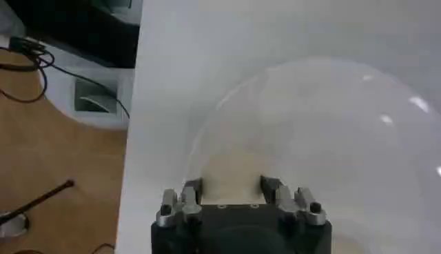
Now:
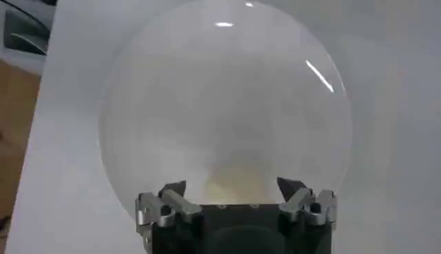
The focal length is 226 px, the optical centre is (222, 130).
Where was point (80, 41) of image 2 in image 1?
[156, 123]
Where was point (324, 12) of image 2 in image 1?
[408, 48]
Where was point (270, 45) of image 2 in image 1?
[352, 99]
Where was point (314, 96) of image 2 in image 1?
[415, 148]
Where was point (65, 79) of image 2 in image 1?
[146, 163]
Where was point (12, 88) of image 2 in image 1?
[82, 142]
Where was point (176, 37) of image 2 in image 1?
[250, 108]
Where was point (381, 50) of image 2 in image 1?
out of view
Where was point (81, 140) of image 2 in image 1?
hidden
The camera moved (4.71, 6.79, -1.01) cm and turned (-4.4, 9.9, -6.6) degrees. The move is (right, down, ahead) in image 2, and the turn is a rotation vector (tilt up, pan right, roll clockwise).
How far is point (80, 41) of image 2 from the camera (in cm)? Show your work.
Same point in image 1: (156, 123)
Lens distortion: small
Without the rotation = (156, 123) rotated by (4.4, -9.9, 6.6) degrees = (113, 94)
Parallax in y = 94 - 41 = 53 px
Pixels from centre = 94 - 130 = -36 px
Depth = (focal length * move down - pixels from centre * move ahead) / parallax = (226 * 6.79 - (-36) * (-1.01)) / 53 = (1534.54 - 36.36) / 53 = 1498.18 / 53 = 28.3 cm
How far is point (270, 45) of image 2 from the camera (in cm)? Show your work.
Same point in image 1: (352, 99)
Lens distortion: small
Without the rotation = (352, 99) rotated by (4.4, -9.9, 6.6) degrees = (309, 96)
Parallax in y = 96 - 45 = 51 px
Pixels from centre = 96 - 130 = -34 px
Depth = (focal length * move down - pixels from centre * move ahead) / parallax = (226 * 6.79 - (-34) * (-1.01)) / 51 = (1534.54 - 34.34) / 51 = 1500.2 / 51 = 29.4 cm
